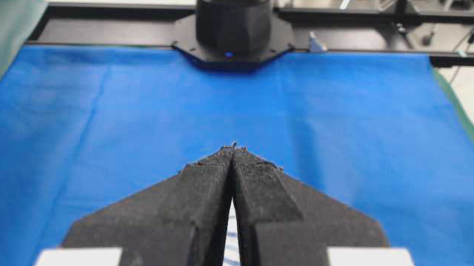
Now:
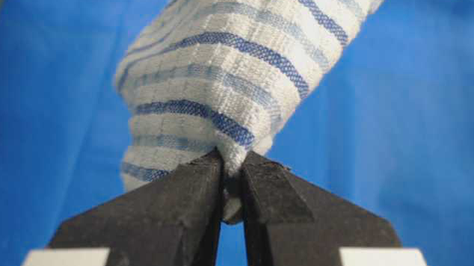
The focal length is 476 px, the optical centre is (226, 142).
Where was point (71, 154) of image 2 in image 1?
[48, 200]
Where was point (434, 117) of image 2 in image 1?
[389, 141]
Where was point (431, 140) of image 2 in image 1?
[390, 157]
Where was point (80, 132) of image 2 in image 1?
[57, 183]
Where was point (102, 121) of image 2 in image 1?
[78, 173]
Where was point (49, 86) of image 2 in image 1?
[29, 153]
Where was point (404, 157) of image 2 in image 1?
[368, 171]
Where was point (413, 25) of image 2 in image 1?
[354, 80]
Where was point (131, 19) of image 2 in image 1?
[104, 99]
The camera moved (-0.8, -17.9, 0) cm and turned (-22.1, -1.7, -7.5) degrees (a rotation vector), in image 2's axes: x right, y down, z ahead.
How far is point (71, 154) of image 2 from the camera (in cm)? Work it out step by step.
In image 1: (48, 200)
Lens distortion: small
With the camera's turn undone = (48, 200) rotated by (22.1, 1.7, 7.5) degrees = (64, -10)
Parallax in y = -10 - 154 = -164 px
Pixels from centre = -10 - 142 = -152 px
Depth = (focal length * move down - pixels from centre * move ahead) / parallax = (476 * (-17.9) - (-152) * 0) / (-164) = (-8520.4 - 0) / (-164) = -8520.4 / (-164) = 52.0 cm
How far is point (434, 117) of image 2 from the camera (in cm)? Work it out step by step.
In image 1: (389, 141)
Lens distortion: small
With the camera's turn undone = (389, 141) rotated by (22.1, 1.7, 7.5) degrees = (429, -28)
Parallax in y = -28 - 117 = -145 px
Pixels from centre = -28 - 142 = -170 px
Depth = (focal length * move down - pixels from centre * move ahead) / parallax = (476 * (-17.9) - (-170) * 0) / (-145) = (-8520.4 - 0) / (-145) = -8520.4 / (-145) = 58.8 cm
